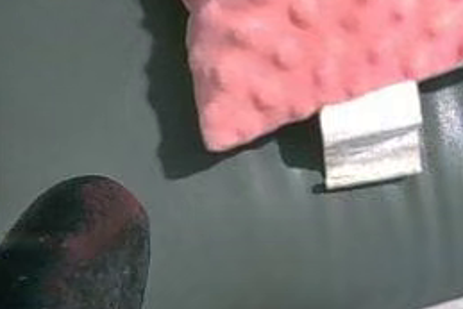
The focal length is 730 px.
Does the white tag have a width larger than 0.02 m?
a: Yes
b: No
a
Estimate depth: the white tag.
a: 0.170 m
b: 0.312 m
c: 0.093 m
b
